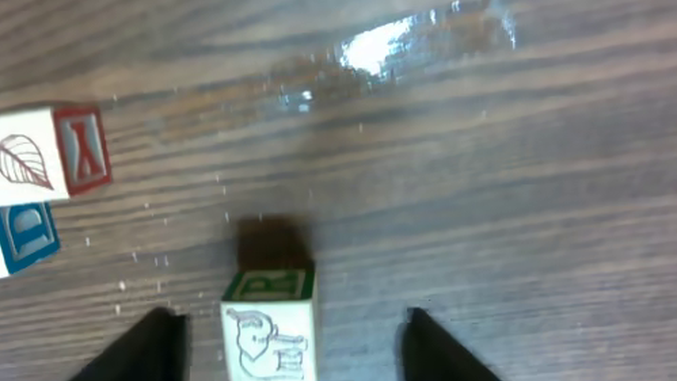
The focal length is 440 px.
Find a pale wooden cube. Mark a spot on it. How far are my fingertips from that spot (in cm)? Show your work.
Where the fingertips would meet: at (273, 333), depth ≈ 9.5 cm
Pale wooden cube: at (40, 149), depth ≈ 13.9 cm
Forward = object depth - fingertip depth = 13.9 - 9.5 = 4.4 cm
Right of the fingertips ≈ -7.5 cm
Down from the fingertips ≈ -4.3 cm
Total distance = √(forward² + right² + down²) = √(4.4² + (-7.5)² + (-4.3)²) = 9.7 cm
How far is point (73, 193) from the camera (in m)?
0.144
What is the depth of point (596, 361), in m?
0.156
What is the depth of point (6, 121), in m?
0.139
